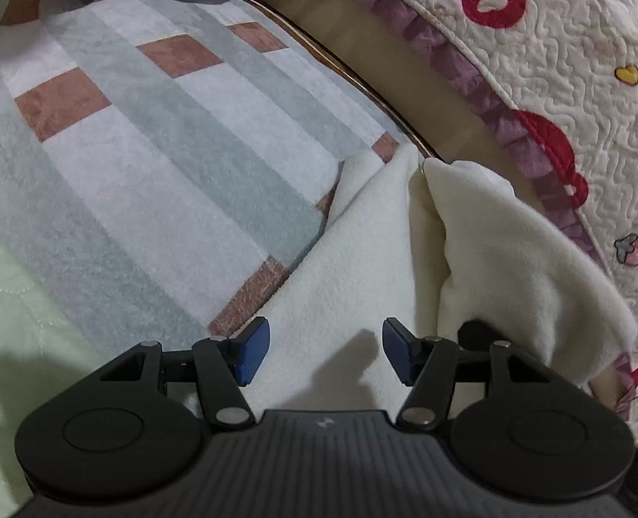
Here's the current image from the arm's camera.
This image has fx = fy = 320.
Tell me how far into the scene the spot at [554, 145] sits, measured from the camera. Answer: 12.4 inches
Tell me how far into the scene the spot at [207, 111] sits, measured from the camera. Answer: 9.1 inches
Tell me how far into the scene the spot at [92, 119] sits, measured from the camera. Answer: 6.7 inches
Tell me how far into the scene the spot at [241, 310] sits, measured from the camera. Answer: 7.3 inches
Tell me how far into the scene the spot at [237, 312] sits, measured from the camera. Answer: 7.2 inches
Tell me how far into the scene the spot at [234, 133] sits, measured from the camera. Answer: 9.4 inches
